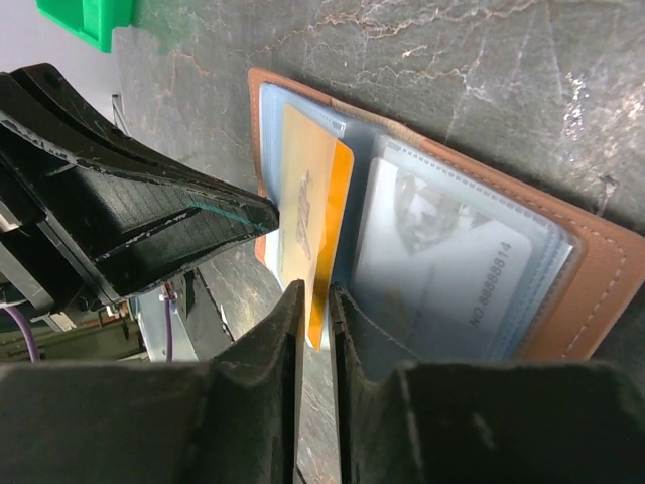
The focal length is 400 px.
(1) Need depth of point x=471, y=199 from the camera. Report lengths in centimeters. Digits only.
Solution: 9.3
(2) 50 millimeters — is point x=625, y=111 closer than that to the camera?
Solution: no
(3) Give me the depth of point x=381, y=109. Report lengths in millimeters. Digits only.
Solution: 126
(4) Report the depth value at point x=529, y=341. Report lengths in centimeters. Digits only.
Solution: 8.8
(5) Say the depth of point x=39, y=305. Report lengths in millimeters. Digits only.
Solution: 162
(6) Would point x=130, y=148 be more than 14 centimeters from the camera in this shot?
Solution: yes
